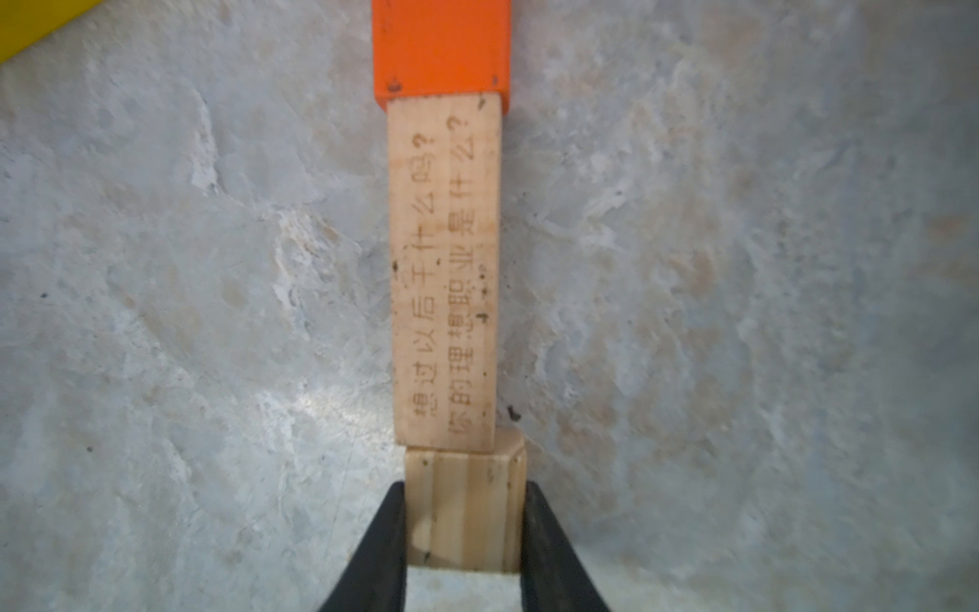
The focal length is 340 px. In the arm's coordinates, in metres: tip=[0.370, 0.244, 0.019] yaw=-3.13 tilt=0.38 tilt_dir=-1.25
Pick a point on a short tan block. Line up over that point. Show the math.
Short tan block: at (466, 509)
Where the gripper would land: (469, 501)
Error right in the picture ≈ 0.000 m
Error up in the picture ≈ 0.006 m (measured parallel to the ground, though from here the point appears below the landing spot)
Picture right, in the arm's axes = (cos(yaw), sin(yaw)) = (cos(-3.13), sin(-3.13)) = (-1.000, -0.012)
Picture up, in the arm's axes = (-sin(yaw), cos(yaw)) = (0.012, -1.000)
Move = error right * picture right + error up * picture up = 0.000 * (-1.000, -0.012) + 0.006 * (0.012, -1.000) = (0.000, -0.006) m
Goal = tip + move = (0.370, 0.244) + (0.000, -0.006) = (0.370, 0.238) m
Length of the move = sqrt(0.000^2 + (-0.006)^2) = 0.006 m
Lined up before the move (within 0.02 m)? 0.006 < 0.02, so yes
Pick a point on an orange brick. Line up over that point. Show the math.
Orange brick: at (439, 48)
Where the gripper would land: (469, 501)
Error right in the picture ≈ -0.006 m
Error up in the picture ≈ 0.103 m
Picture right, in the arm's axes = (cos(yaw), sin(yaw)) = (cos(-3.13), sin(-3.13)) = (-1.000, -0.012)
Picture up, in the arm's axes = (-sin(yaw), cos(yaw)) = (0.012, -1.000)
Move = error right * picture right + error up * picture up = -0.006 * (-1.000, -0.012) + 0.103 * (0.012, -1.000) = (0.007, -0.103) m
Goal = tip + move = (0.370, 0.244) + (0.007, -0.103) = (0.377, 0.141) m
Length of the move = sqrt(0.007^2 + (-0.103)^2) = 0.103 m
Lined up before the move (within 0.02 m)? 0.103 >= 0.02, so no
